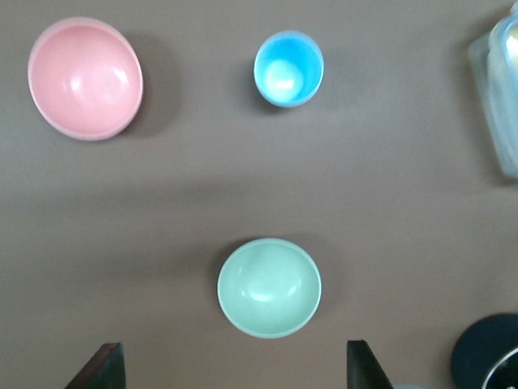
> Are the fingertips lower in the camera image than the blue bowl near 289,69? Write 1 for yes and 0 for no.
1.
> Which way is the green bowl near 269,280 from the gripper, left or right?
Right.
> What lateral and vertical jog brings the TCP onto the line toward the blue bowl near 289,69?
49 millimetres right, 200 millimetres up.
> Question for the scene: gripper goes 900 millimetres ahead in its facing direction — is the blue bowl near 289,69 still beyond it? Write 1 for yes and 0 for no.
0
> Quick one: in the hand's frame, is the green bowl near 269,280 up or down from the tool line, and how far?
87 millimetres down.
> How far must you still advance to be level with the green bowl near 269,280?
371 millimetres.
